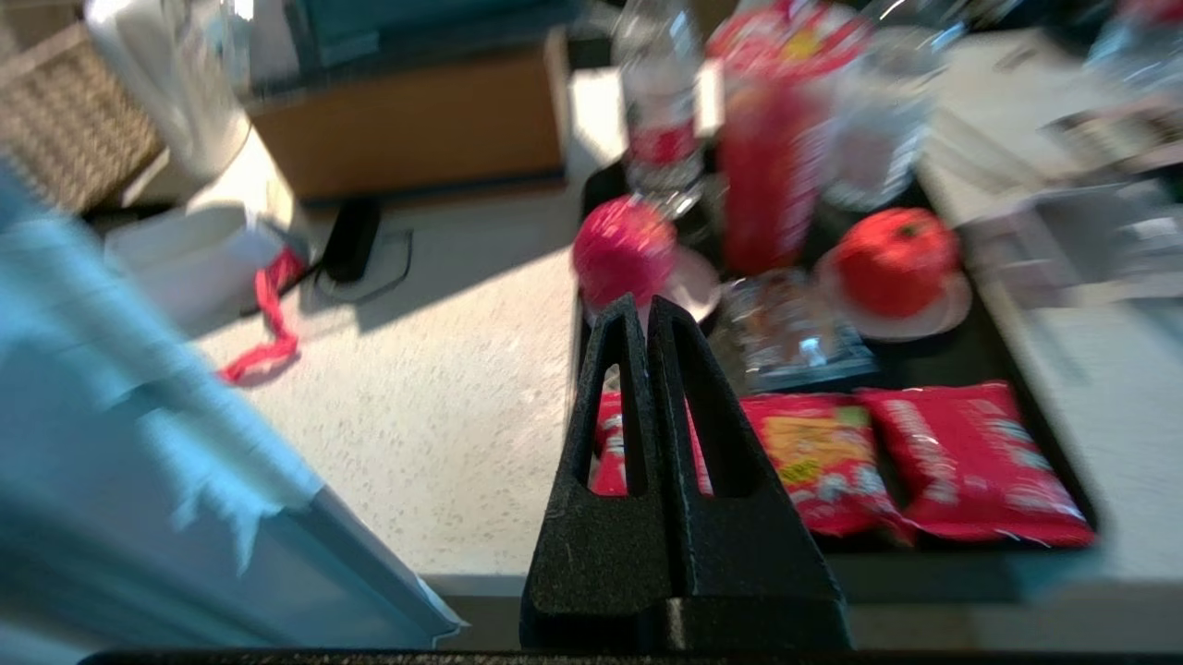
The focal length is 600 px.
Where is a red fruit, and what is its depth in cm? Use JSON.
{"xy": [897, 250], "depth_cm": 41.6}
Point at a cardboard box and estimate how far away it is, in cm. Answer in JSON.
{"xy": [445, 130], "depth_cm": 54.8}
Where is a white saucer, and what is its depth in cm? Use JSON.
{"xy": [946, 312], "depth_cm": 43.5}
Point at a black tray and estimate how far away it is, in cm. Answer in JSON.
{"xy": [946, 571], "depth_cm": 32.6}
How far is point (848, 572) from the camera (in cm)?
33.2
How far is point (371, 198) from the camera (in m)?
0.602
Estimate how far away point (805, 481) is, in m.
0.341
